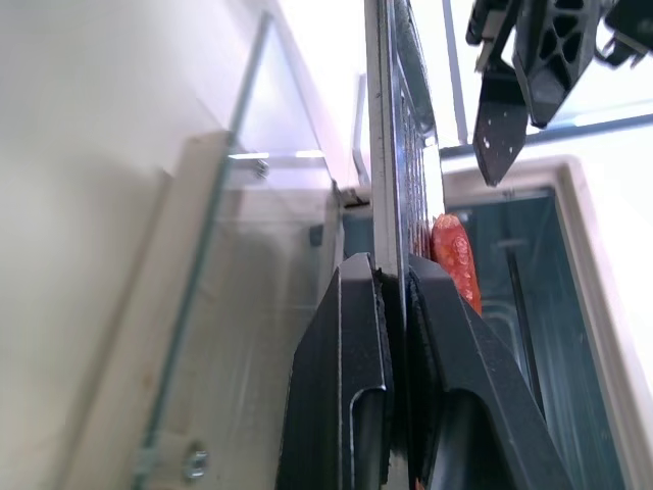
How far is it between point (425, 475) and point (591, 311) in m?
0.185

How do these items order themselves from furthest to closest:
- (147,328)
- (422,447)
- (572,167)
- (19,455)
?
(572,167)
(147,328)
(19,455)
(422,447)

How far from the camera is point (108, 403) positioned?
0.462ft

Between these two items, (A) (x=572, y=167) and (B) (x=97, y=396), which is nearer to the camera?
(B) (x=97, y=396)

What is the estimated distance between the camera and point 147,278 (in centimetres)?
16.7

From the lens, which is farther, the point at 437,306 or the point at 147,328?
the point at 147,328

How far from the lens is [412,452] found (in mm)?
65

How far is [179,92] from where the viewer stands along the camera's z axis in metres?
0.207

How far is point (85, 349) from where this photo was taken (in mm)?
136

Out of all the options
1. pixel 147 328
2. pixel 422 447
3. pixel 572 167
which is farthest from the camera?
pixel 572 167

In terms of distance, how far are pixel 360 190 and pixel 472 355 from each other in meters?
0.232

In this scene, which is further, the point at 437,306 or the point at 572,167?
the point at 572,167

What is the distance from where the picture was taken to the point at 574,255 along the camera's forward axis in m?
0.220

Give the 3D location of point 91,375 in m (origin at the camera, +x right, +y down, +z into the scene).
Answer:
(-0.079, 0.045, 0.137)

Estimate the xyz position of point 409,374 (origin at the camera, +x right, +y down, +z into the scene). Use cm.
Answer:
(1.5, 2.2, 6.8)

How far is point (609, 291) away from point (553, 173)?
0.247 feet

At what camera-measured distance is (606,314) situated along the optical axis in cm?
19.6

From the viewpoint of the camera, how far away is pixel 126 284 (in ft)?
0.514

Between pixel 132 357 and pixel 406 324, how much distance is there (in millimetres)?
123

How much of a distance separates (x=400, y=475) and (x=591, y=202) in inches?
8.50

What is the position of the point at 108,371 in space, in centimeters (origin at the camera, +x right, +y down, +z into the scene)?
(-7.6, 4.5, 14.3)

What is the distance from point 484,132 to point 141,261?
0.197 m

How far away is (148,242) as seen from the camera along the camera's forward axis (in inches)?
6.75
